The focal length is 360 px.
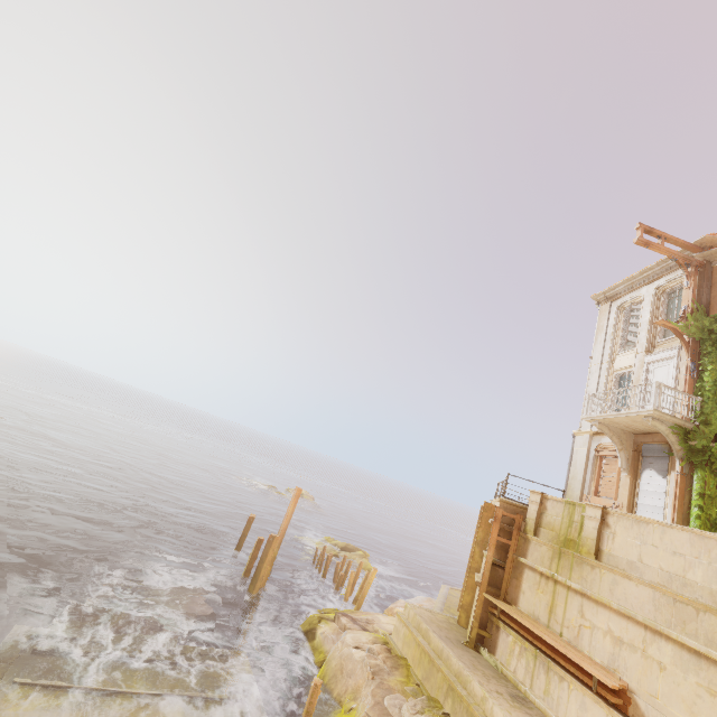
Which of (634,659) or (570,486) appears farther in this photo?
(570,486)

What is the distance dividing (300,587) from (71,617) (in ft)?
45.0

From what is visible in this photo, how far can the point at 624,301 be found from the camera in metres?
19.4

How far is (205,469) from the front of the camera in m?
54.2

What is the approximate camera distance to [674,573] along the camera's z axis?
8625mm

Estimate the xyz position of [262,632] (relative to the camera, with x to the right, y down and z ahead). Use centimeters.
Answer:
(-433, 1237, 1619)

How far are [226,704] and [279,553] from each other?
1848cm

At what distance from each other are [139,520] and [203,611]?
1259 cm

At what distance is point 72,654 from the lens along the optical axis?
10055mm

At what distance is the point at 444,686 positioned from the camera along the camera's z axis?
35.7ft

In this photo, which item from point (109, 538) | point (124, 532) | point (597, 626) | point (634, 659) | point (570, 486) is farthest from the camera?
point (124, 532)

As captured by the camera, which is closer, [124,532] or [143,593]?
[143,593]

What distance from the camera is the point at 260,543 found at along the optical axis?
19.2m

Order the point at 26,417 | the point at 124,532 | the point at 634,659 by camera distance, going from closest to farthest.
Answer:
1. the point at 634,659
2. the point at 124,532
3. the point at 26,417

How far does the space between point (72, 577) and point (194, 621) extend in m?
5.91

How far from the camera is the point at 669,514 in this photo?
43.1ft

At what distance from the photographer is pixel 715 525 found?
461 inches

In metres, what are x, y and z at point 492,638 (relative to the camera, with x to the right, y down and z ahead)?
(4.57, 9.53, 12.23)

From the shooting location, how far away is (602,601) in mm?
9625

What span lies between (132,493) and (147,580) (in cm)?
1544

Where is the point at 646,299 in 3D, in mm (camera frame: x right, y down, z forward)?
(14409, -2938, 17906)

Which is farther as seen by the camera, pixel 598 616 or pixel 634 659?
pixel 598 616

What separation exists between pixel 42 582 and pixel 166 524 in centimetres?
1157
